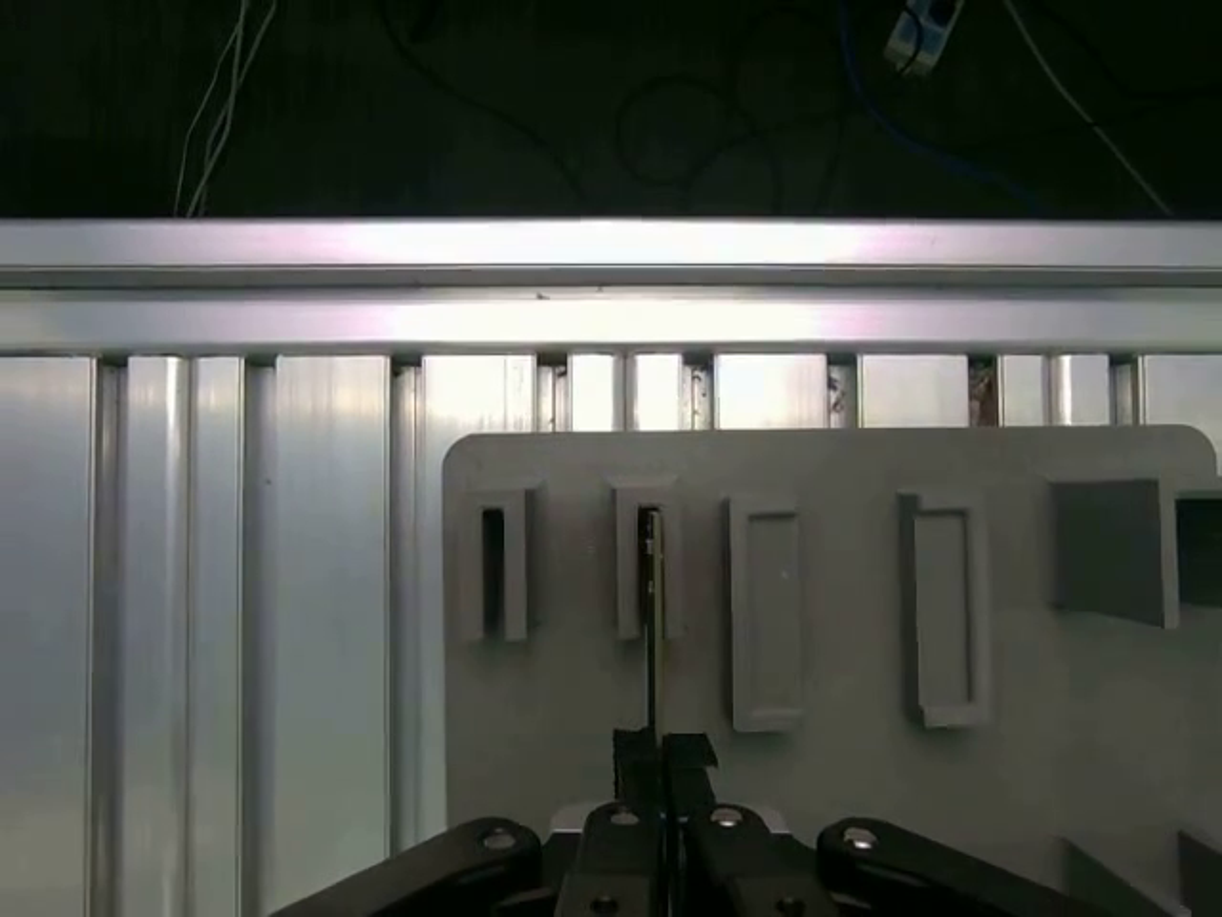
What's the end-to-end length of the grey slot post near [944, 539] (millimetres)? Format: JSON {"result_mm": 58}
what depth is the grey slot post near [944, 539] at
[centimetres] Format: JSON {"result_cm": 19.1}
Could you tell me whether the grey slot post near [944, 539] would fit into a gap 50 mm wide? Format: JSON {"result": true}
